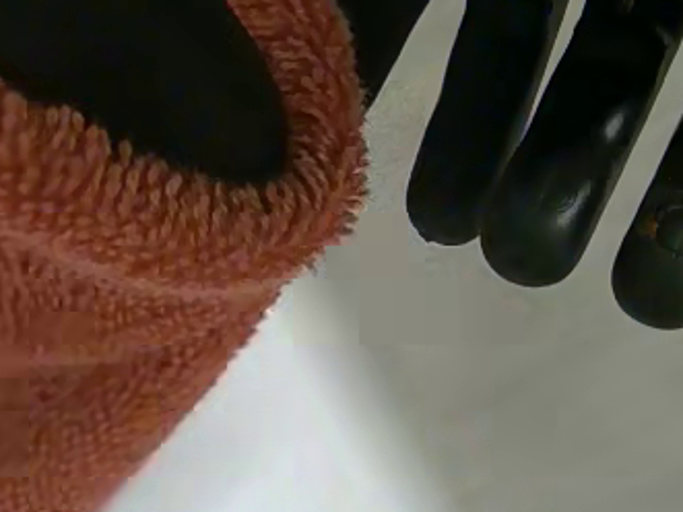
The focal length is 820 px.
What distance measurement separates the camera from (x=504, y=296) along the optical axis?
22.73 inches

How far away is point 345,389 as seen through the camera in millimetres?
582

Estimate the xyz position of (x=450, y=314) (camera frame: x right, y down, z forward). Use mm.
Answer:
(82, 44, 597)

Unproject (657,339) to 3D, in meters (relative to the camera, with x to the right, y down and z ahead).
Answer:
(0.218, 0.057, 0.540)

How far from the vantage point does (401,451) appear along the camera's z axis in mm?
603

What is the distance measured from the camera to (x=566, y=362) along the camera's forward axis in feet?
1.865

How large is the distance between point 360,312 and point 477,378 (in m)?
0.103

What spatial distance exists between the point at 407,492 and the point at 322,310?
14.6 centimetres

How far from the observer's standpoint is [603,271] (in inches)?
21.50

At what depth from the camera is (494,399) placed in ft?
1.955

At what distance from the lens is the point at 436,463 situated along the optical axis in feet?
2.045

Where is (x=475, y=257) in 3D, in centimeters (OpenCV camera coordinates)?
(9.7, 0.1, 58.0)

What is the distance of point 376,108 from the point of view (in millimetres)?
589

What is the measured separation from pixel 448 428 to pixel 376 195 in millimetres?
186

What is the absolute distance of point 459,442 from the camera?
24.16 inches
